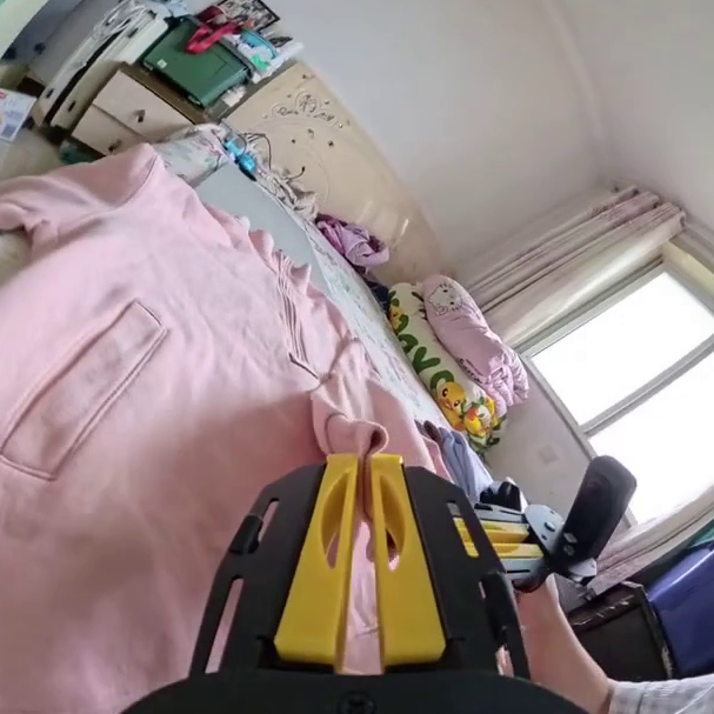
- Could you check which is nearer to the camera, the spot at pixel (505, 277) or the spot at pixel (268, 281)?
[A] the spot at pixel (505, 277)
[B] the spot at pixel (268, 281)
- [B]
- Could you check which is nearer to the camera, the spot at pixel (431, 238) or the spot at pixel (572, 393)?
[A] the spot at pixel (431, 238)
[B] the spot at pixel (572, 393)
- [B]
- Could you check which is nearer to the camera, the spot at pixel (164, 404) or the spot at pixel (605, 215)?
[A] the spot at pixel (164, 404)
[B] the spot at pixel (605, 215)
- [A]
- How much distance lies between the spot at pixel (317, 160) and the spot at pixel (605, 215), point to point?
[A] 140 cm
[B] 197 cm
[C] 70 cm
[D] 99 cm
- [B]
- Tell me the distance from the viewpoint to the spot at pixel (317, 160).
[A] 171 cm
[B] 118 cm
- [A]
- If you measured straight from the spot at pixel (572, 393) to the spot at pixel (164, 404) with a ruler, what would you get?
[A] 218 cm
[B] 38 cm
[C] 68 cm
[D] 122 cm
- [A]
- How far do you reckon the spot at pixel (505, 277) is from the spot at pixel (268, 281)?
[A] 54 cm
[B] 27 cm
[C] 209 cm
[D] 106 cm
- [C]
